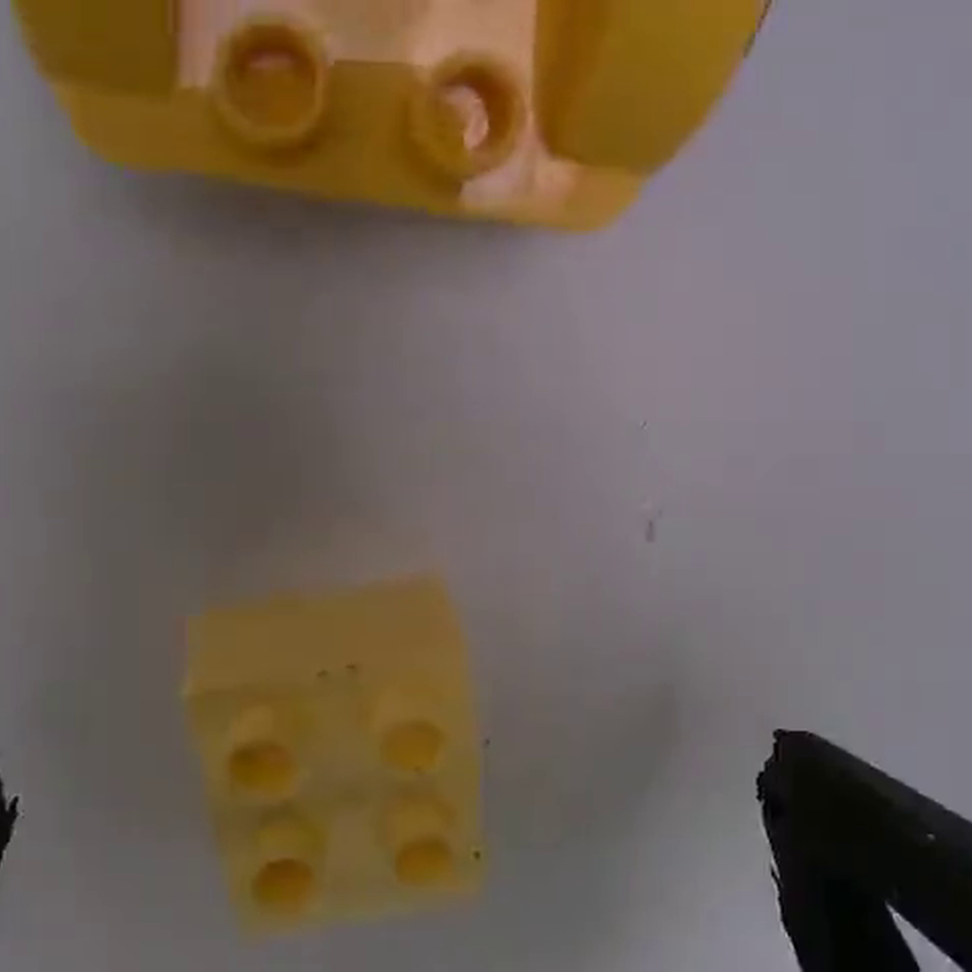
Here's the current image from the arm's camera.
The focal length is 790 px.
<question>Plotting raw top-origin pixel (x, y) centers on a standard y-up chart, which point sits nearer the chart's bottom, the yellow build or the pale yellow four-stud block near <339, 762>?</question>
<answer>the yellow build</answer>
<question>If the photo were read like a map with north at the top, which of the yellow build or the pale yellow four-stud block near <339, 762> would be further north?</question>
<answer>the yellow build</answer>
